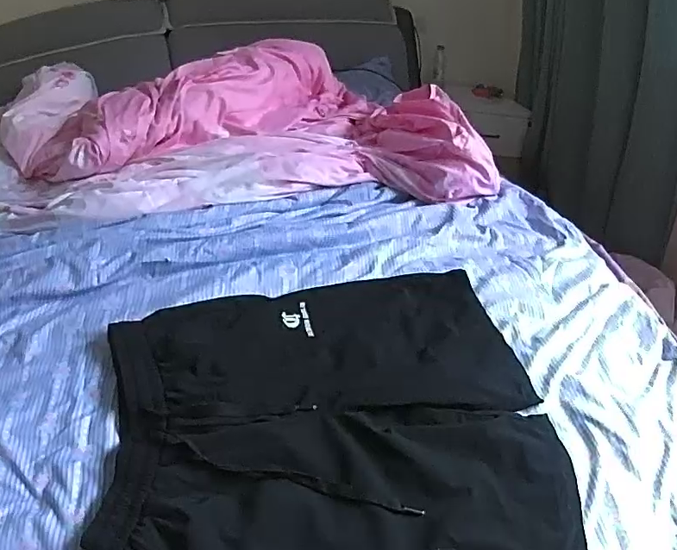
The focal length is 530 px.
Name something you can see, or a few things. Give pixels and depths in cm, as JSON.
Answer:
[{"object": "bed", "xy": [39, 303], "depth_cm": 70.3}]

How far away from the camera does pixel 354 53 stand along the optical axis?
1.915 m

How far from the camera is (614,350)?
0.735 metres

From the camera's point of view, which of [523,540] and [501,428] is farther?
[501,428]

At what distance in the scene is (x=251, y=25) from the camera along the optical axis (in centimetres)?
184.1

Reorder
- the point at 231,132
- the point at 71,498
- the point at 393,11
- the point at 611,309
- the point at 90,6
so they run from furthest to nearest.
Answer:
the point at 393,11 → the point at 90,6 → the point at 231,132 → the point at 611,309 → the point at 71,498

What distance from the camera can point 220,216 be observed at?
906 millimetres

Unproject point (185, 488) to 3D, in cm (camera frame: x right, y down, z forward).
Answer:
(-14.8, 21.0, 47.6)

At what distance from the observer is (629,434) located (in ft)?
1.992

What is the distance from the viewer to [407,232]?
0.925 meters

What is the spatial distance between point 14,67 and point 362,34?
1.302 metres

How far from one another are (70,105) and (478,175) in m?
0.970

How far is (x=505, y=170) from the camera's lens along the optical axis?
92.45 inches

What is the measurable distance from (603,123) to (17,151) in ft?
6.268

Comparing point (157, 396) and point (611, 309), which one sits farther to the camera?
point (611, 309)

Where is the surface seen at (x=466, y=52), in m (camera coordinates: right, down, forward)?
(0.640, -1.058, 2.301)

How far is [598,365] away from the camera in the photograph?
2.318 ft

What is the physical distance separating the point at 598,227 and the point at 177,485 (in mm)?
1952
